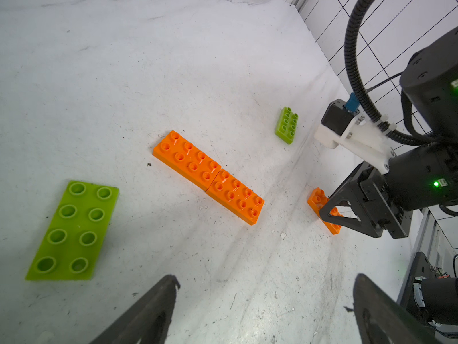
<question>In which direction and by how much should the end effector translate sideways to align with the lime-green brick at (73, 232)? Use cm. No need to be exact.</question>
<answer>13 left</answer>
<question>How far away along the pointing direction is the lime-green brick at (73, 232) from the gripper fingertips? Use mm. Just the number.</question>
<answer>39</answer>
